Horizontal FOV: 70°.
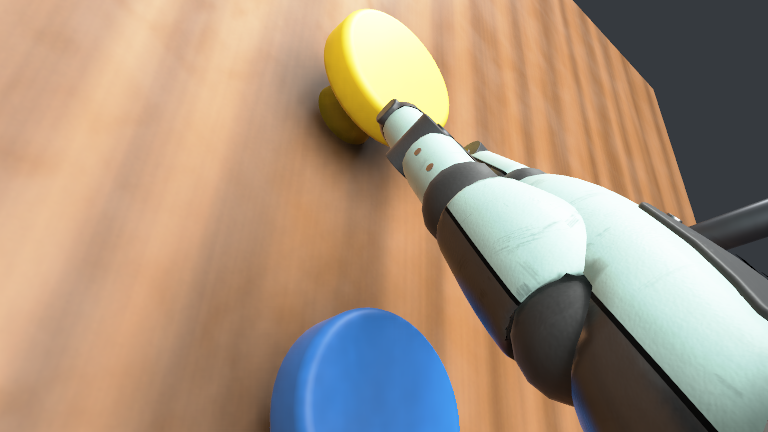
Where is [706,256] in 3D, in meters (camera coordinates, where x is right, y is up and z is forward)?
(0.042, -0.005, 0.072)

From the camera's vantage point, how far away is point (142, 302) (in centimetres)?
16.9

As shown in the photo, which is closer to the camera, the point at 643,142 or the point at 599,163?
the point at 599,163

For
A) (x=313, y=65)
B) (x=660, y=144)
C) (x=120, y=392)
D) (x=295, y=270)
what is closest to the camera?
(x=120, y=392)

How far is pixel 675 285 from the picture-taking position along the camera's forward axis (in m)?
0.067

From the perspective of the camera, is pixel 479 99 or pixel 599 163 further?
pixel 599 163

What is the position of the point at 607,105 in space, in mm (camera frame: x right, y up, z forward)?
(242, 119, 591)

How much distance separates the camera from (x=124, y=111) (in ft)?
0.623

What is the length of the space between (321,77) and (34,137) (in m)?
0.138

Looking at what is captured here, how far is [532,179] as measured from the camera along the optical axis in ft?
0.365

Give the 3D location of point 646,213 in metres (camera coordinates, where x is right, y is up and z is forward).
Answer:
(0.042, 0.000, 0.088)

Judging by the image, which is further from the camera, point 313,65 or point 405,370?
point 313,65

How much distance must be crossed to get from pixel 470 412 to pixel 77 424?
0.165 metres

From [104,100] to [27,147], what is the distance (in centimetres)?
3.2

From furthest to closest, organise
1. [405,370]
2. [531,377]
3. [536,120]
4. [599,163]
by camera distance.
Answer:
[599,163] → [536,120] → [405,370] → [531,377]

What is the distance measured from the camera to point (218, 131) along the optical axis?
21.5cm

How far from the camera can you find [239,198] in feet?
0.686

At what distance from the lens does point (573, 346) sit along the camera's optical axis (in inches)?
2.90

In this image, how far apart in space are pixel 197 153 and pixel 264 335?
7.2cm

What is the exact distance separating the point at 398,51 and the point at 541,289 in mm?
190

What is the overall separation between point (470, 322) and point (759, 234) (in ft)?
0.639

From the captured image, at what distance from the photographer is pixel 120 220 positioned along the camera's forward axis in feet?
0.571

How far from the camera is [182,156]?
0.653 ft
